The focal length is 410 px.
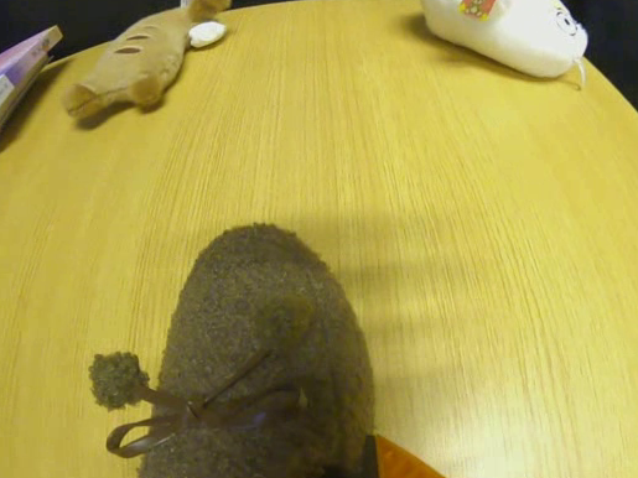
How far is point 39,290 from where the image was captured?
0.858ft

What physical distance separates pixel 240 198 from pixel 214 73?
0.220m

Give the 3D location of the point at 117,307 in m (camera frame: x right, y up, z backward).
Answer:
(-0.135, -0.048, -0.243)

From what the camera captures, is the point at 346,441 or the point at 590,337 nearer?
the point at 346,441

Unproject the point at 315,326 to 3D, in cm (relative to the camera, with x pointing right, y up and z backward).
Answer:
(-0.2, -3.4, -13.8)

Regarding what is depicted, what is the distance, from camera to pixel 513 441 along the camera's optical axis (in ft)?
0.513

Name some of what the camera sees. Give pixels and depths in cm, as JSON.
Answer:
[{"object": "wooden table", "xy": [519, 233], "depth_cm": 23.8}, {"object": "fuzzy brown shoe", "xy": [259, 369], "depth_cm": 12.2}]

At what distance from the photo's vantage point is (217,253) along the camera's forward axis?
0.547 ft

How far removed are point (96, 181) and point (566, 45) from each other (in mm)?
450

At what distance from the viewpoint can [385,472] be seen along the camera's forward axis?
4.11 inches

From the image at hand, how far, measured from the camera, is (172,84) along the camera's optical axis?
0.401m

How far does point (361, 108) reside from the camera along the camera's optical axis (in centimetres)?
33.4

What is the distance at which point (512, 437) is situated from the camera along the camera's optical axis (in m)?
0.158

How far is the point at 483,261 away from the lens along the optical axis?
22.8 cm

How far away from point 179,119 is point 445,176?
249 millimetres

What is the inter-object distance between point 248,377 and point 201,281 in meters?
0.054

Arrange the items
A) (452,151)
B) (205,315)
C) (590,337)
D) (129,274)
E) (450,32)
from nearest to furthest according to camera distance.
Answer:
(205,315), (590,337), (129,274), (452,151), (450,32)

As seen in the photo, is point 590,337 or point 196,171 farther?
point 196,171
